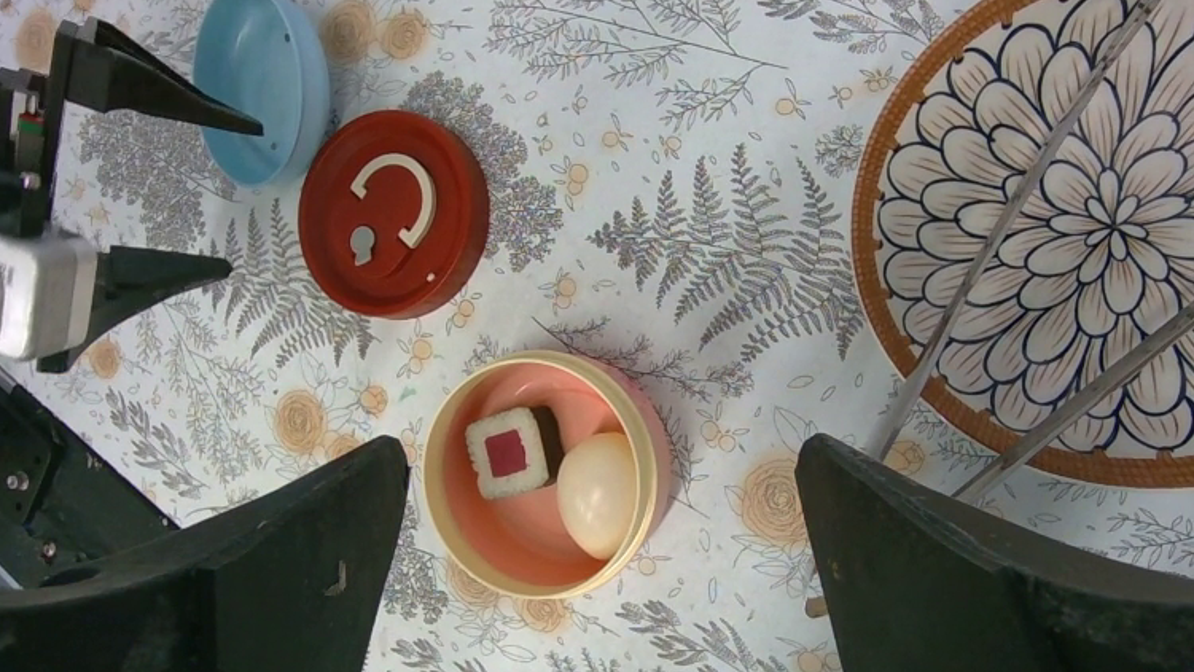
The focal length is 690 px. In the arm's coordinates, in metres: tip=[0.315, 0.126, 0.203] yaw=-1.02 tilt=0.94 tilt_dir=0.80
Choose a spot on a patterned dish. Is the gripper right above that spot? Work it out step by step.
Patterned dish: pixel (1140, 222)
Spot straight below the gripper: (738, 411)
Gap right in the image: about 0.164 m
Gap up in the image: about 0.078 m
Image right, in the arm's axes = (cos(yaw), sin(yaw)) = (cos(-1.02), sin(-1.02)) = (0.523, -0.852)
Image up, in the arm's axes = (-sin(yaw), cos(yaw)) = (0.852, 0.523)
Move = gap right * image right + gap up * image up = 0.164 * (0.523, -0.852) + 0.078 * (0.852, 0.523) = (0.152, -0.099) m
New position = tip + move = (0.315, 0.126) + (0.152, -0.099) = (0.467, 0.027) m
Distance to move = sqrt(0.152^2 + (-0.099)^2) = 0.181 m
Lined up (within 0.02 m)? 0.181 >= 0.02, so no
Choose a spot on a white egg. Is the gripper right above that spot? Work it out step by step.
White egg: pixel (596, 476)
Spot straight below the gripper: (738, 411)
Gap right in the image: about -0.058 m
Gap up in the image: about -0.029 m
Image right, in the arm's axes = (cos(yaw), sin(yaw)) = (cos(-1.02), sin(-1.02)) = (0.523, -0.852)
Image up, in the arm's axes = (-sin(yaw), cos(yaw)) = (0.852, 0.523)
Move = gap right * image right + gap up * image up = -0.058 * (0.523, -0.852) + (-0.029) * (0.852, 0.523) = (-0.055, 0.034) m
New position = tip + move = (0.315, 0.126) + (-0.055, 0.034) = (0.260, 0.160) m
Distance to move = sqrt((-0.055)^2 + 0.034^2) = 0.065 m
Lined up (within 0.02 m)? 0.065 >= 0.02, so no
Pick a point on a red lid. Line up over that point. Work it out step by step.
Red lid: pixel (389, 233)
Spot straight below the gripper: (738, 411)
Gap right in the image: about -0.188 m
Gap up in the image: about 0.098 m
Image right, in the arm's axes = (cos(yaw), sin(yaw)) = (cos(-1.02), sin(-1.02)) = (0.523, -0.852)
Image up, in the arm's axes = (-sin(yaw), cos(yaw)) = (0.852, 0.523)
Move = gap right * image right + gap up * image up = -0.188 * (0.523, -0.852) + 0.098 * (0.852, 0.523) = (-0.015, 0.211) m
New position = tip + move = (0.315, 0.126) + (-0.015, 0.211) = (0.300, 0.337) m
Distance to move = sqrt((-0.015)^2 + 0.211^2) = 0.212 m
Lined up already (within 0.02 m)? 0.212 >= 0.02, so no
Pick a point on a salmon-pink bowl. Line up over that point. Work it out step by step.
Salmon-pink bowl: pixel (511, 546)
Spot straight below the gripper: (738, 411)
Gap right in the image: about -0.107 m
Gap up in the image: about -0.067 m
Image right, in the arm's axes = (cos(yaw), sin(yaw)) = (cos(-1.02), sin(-1.02)) = (0.523, -0.852)
Image up, in the arm's axes = (-sin(yaw), cos(yaw)) = (0.852, 0.523)
Move = gap right * image right + gap up * image up = -0.107 * (0.523, -0.852) + (-0.067) * (0.852, 0.523) = (-0.113, 0.056) m
New position = tip + move = (0.315, 0.126) + (-0.113, 0.056) = (0.202, 0.182) m
Distance to move = sqrt((-0.113)^2 + 0.056^2) = 0.126 m
Lined up already (within 0.02 m)? 0.126 >= 0.02, so no
